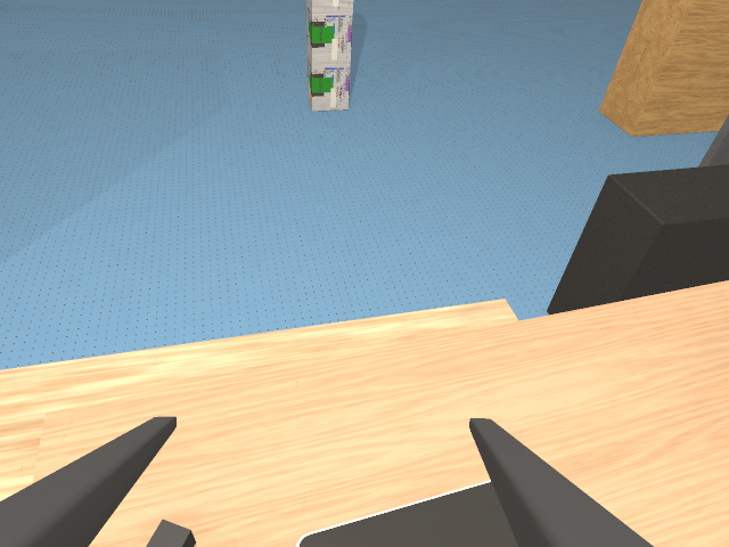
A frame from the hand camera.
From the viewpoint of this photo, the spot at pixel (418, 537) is 30 cm away.
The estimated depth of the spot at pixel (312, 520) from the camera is 32 cm.
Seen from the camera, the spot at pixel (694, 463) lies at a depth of 36 cm.
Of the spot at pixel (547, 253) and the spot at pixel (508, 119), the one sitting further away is the spot at pixel (508, 119).
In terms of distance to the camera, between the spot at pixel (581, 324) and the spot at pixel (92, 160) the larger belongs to the spot at pixel (92, 160).
